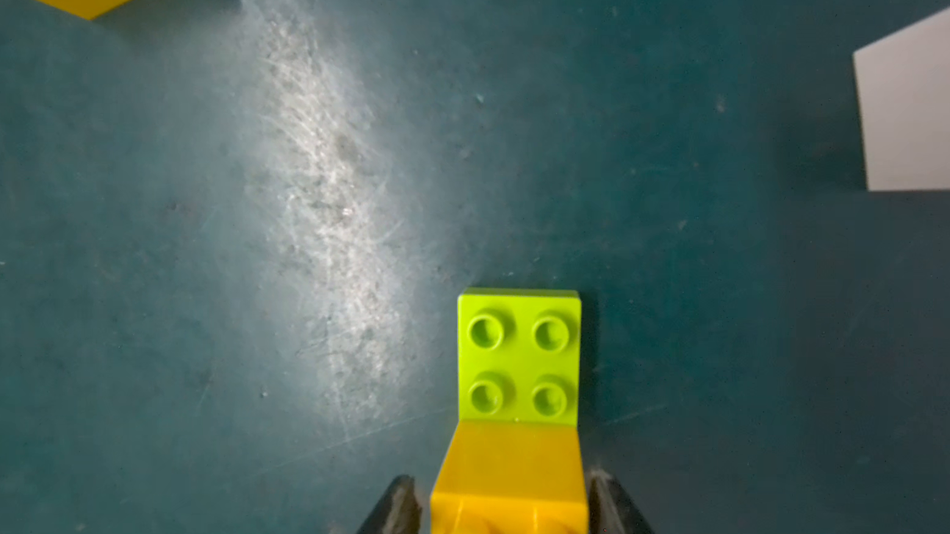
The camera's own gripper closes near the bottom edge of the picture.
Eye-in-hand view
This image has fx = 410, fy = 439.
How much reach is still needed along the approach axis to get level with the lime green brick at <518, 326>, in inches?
About 1.1 inches.
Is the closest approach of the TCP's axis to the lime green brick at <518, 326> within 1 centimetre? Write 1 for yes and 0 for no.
0
